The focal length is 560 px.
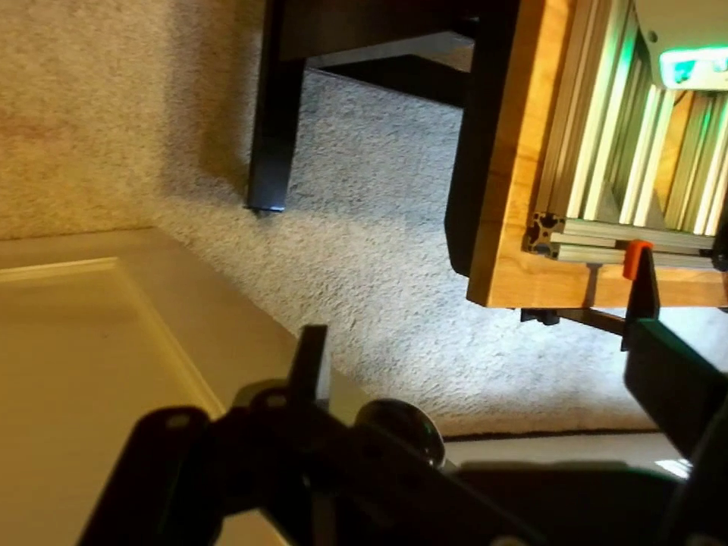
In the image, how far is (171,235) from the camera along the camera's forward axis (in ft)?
3.63

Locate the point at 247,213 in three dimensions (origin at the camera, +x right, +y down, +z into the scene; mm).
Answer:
(-243, -125, 1173)

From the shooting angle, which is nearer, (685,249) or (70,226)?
(685,249)

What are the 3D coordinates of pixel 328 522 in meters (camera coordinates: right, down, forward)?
(-0.006, 0.044, 0.099)

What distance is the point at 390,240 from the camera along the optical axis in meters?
1.36

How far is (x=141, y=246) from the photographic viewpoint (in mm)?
957

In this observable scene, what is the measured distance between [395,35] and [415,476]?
25.96 inches

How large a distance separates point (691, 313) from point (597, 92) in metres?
1.83

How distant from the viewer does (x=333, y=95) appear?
120.1cm

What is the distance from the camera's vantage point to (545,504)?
8.7 centimetres

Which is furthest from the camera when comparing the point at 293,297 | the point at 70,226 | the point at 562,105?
the point at 293,297

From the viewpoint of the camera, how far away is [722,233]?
586mm

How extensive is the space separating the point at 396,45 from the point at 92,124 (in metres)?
0.62

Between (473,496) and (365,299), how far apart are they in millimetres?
1284

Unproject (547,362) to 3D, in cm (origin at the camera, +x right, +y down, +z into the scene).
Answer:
(57.1, 28.0, 172.0)

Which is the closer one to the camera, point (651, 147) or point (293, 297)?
point (651, 147)

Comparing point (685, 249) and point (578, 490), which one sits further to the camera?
point (685, 249)

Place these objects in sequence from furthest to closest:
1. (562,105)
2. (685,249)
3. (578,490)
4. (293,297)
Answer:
(293,297) → (685,249) → (562,105) → (578,490)

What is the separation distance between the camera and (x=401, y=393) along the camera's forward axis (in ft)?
4.86

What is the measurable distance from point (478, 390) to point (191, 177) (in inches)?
39.19

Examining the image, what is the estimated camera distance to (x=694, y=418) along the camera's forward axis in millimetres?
126

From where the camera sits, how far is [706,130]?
559 millimetres

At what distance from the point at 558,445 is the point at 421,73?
1.20 meters
